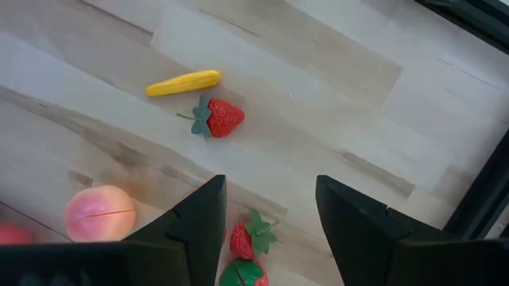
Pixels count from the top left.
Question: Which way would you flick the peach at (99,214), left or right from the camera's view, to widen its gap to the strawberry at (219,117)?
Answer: Left

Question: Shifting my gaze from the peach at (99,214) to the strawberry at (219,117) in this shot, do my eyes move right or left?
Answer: Right

